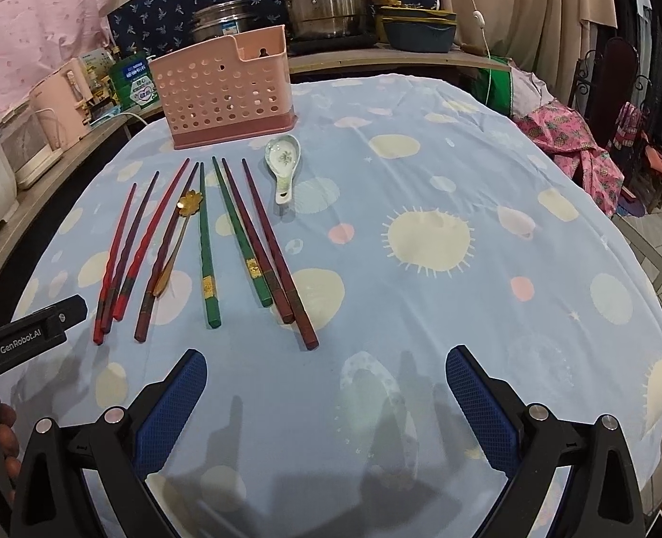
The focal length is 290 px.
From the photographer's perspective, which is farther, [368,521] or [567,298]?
[567,298]

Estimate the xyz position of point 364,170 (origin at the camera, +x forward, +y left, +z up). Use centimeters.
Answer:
(26.0, -3.1, 9.1)

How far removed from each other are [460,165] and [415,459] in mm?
253

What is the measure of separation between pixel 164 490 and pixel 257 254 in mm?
165

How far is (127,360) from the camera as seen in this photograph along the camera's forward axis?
158mm

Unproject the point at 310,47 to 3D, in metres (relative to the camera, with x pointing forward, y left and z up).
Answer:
(0.710, 0.060, 0.669)

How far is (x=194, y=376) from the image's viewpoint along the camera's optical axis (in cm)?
9.8

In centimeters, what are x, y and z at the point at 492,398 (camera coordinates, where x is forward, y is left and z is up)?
(7.5, -5.0, -3.9)

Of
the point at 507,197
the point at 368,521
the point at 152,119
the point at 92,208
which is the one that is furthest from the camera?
the point at 152,119

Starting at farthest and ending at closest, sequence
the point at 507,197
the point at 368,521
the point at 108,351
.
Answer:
the point at 507,197, the point at 108,351, the point at 368,521

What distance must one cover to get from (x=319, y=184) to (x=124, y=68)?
0.79 metres

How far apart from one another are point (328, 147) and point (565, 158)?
0.76 meters

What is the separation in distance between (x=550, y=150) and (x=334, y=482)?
0.95 metres

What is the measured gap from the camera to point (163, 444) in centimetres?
6.8

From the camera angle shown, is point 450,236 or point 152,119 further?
point 152,119

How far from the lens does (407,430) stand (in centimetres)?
12.1

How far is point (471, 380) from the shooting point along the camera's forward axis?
89mm

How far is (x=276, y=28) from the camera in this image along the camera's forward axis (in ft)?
0.94

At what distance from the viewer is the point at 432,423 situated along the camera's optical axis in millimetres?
122

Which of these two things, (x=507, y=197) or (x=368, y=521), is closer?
(x=368, y=521)

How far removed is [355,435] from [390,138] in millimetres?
285

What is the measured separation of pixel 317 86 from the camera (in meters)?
0.49

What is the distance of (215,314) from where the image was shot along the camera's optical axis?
0.17m
